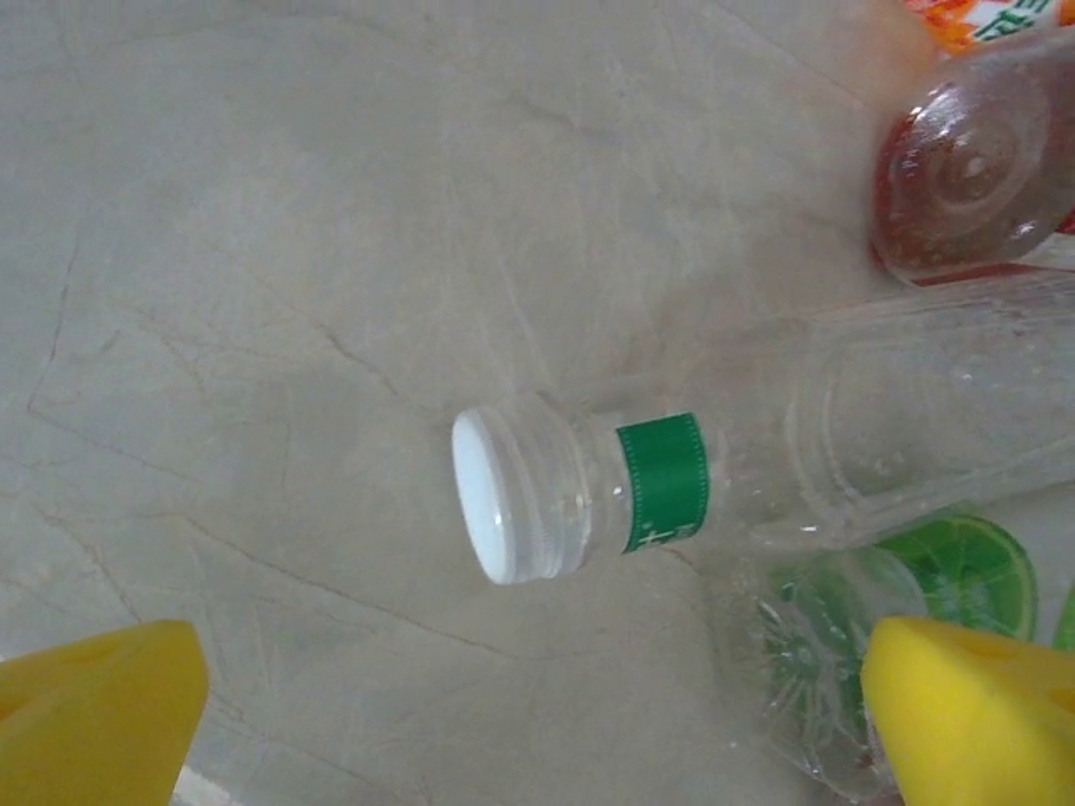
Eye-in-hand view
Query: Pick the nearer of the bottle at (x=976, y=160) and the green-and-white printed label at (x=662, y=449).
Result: That's the green-and-white printed label.
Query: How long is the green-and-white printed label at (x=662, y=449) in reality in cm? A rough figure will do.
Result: 3 centimeters end to end.
